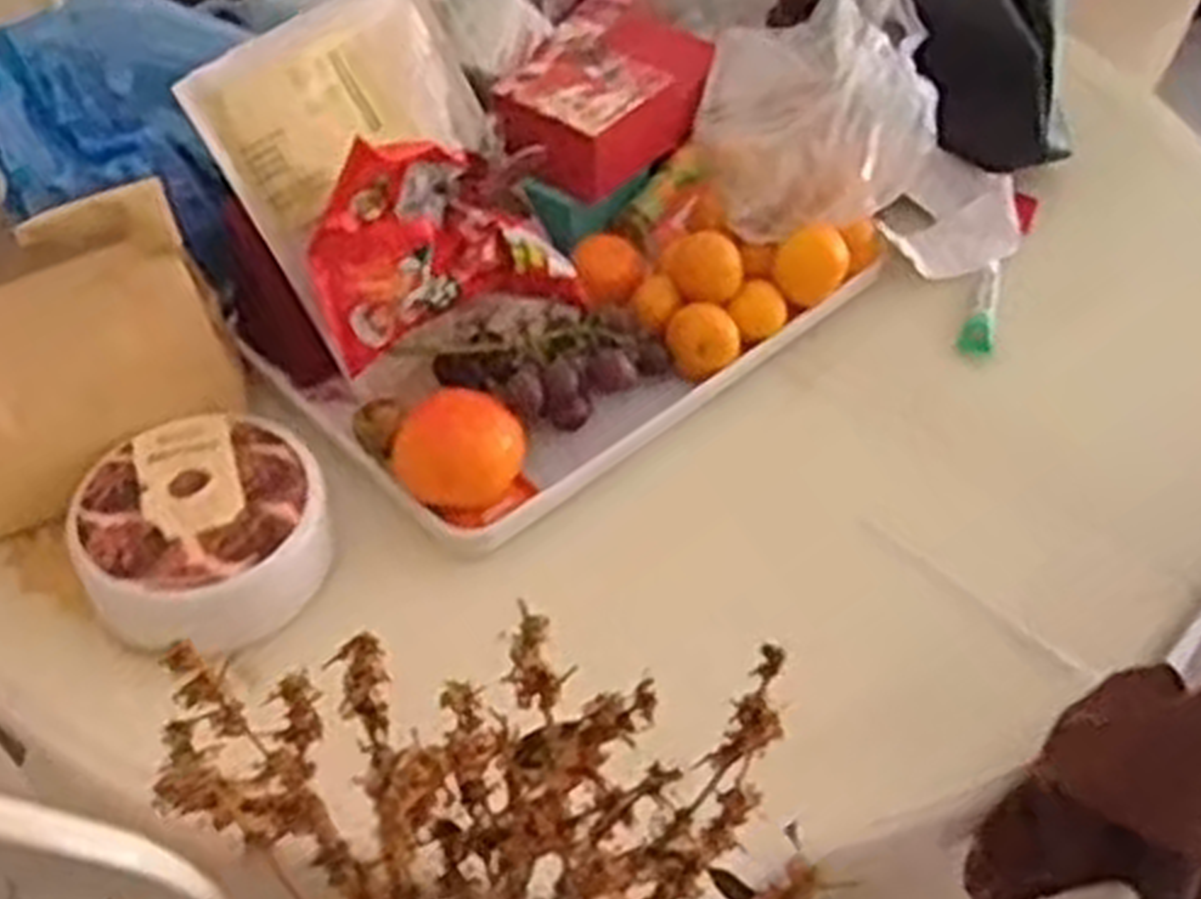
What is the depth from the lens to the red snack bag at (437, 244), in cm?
83.1
